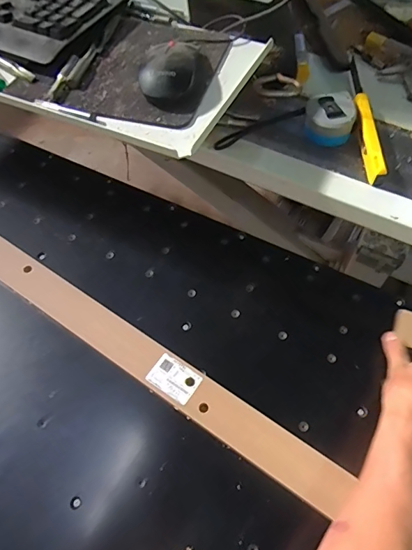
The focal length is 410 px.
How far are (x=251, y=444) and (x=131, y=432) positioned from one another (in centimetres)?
14.5

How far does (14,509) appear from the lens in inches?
18.55

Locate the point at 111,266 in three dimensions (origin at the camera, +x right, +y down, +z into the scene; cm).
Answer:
(-13.6, -1.2, 61.8)

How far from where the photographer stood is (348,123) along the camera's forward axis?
1.660ft

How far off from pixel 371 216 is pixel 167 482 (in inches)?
15.28

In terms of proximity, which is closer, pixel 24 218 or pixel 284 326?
pixel 284 326

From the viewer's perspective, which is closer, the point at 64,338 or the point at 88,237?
the point at 64,338

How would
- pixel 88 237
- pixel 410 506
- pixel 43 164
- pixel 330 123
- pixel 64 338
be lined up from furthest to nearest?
1. pixel 43 164
2. pixel 88 237
3. pixel 64 338
4. pixel 330 123
5. pixel 410 506

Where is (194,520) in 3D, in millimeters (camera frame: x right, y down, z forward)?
(-11, 270, 452)

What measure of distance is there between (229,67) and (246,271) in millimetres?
264

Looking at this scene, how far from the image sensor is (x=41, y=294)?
59.7 cm

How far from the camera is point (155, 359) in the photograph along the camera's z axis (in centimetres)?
52.4

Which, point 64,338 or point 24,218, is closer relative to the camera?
point 64,338

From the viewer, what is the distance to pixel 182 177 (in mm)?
1150

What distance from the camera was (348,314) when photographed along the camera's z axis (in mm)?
559

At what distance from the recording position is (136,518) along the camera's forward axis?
0.457 metres

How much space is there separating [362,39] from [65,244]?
0.557m

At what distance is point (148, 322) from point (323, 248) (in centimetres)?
67.2

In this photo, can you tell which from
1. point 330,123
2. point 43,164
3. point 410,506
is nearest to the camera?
point 410,506

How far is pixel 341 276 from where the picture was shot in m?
0.595

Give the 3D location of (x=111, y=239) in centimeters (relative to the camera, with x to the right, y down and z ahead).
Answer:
(-14.2, -5.4, 64.1)

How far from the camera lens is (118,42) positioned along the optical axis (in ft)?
1.651

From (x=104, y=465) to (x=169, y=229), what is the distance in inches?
13.34
